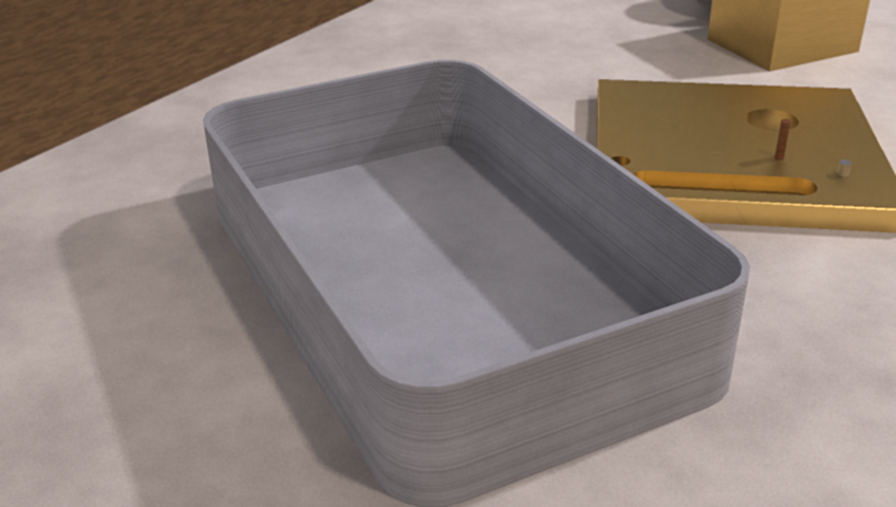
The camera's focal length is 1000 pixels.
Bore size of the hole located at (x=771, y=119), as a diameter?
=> about 28 millimeters
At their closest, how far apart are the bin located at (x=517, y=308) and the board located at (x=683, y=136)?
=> about 19 millimeters
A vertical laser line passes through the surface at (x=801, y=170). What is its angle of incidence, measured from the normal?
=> about 0 deg
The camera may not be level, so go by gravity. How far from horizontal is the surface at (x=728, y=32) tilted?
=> about 90 deg
